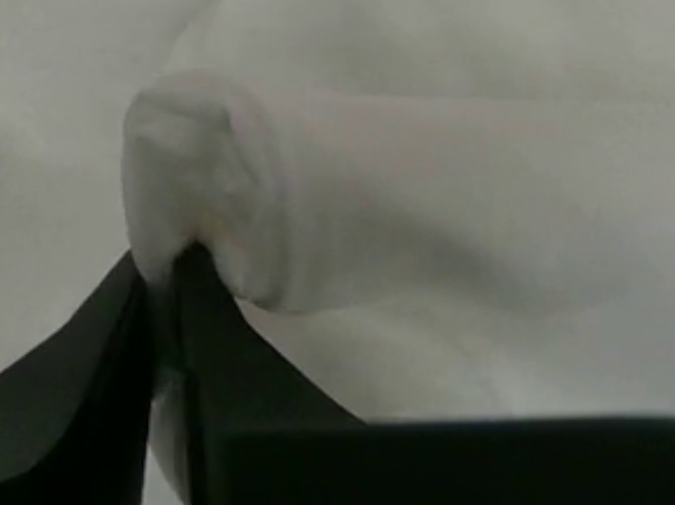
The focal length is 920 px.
From the lens, the spot at (397, 22) is about 22.2 cm away.
The spot at (47, 299) lies at roughly 28.1 cm from the camera.
The distance from the spot at (17, 249) to the spot at (397, 22) is 14.1 cm.
The spot at (483, 374) lies at roughly 24.0 cm from the camera.
From the look of it, the spot at (17, 249) is 28.0 cm from the camera.
Between the spot at (458, 325) and the spot at (249, 330), the one that comes first in depth is the spot at (249, 330).
The z-distance from the camera to the spot at (209, 327) is 10.6 cm.
The distance separating the spot at (458, 325) and the spot at (47, 299) is roughly 12.8 cm.
